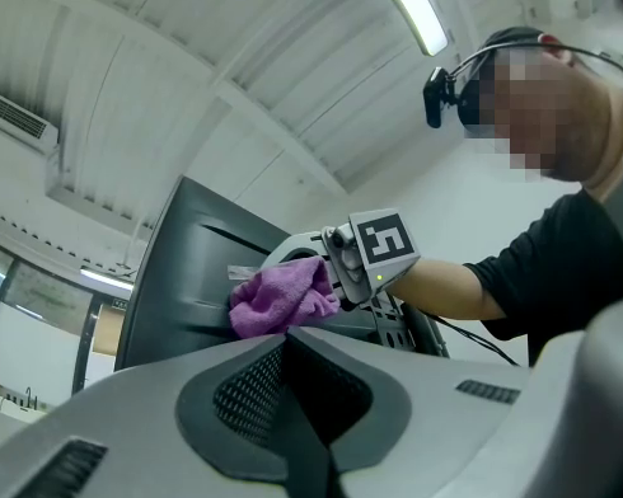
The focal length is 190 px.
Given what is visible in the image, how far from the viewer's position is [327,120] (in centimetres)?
130.6

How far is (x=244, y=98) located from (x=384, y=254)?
51.87 inches

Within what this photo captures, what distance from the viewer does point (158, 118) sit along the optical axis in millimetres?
946

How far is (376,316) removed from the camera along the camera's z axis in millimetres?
334

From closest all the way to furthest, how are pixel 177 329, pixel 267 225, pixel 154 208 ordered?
pixel 177 329, pixel 267 225, pixel 154 208

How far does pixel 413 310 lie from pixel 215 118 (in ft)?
5.141

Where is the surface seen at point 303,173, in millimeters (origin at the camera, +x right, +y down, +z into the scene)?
(-65, -684, 1654)

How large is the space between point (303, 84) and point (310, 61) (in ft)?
0.539

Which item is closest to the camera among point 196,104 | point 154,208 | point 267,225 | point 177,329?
point 177,329

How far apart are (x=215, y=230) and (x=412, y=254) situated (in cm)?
25.6

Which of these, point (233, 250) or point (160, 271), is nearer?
point (160, 271)

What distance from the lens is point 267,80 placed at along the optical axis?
38.97 inches

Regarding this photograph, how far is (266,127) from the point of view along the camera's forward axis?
1170mm

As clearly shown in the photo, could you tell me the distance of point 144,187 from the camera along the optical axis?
51.80 inches

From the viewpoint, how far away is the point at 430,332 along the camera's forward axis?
15.67 inches

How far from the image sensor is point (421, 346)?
389mm

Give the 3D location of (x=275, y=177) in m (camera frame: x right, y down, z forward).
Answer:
(-0.314, -0.642, 1.612)

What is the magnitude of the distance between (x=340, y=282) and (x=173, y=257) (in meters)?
0.203

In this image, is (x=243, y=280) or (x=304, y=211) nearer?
(x=243, y=280)

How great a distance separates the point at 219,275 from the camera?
21.7cm

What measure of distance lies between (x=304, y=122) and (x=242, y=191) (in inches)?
32.08

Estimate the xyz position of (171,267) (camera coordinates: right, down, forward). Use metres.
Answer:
(-0.154, 0.022, 0.178)

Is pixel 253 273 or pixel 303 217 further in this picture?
pixel 303 217
